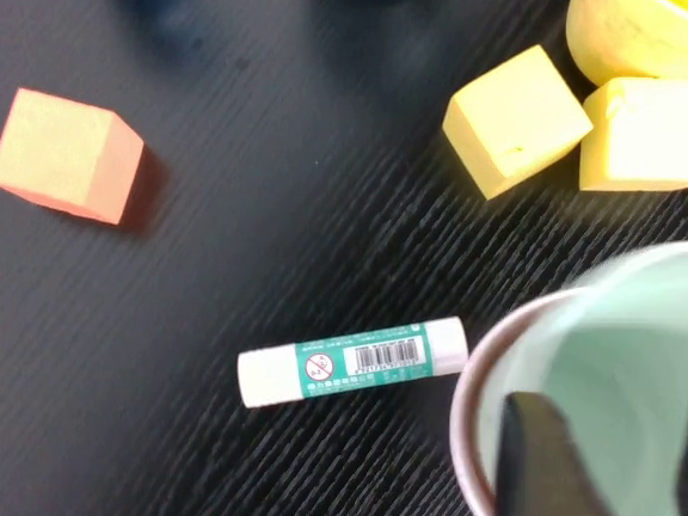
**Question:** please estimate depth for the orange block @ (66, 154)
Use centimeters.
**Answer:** 27.0

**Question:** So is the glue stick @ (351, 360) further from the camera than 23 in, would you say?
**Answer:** nope

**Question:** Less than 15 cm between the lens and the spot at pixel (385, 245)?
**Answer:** nope

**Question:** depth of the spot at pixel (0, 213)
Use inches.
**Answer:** 12.3

